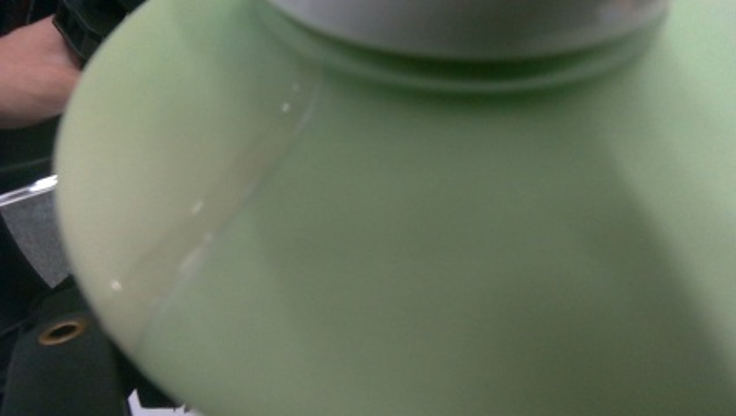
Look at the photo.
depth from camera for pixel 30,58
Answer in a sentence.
The camera is separated from pixel 30,58 by 0.227m.
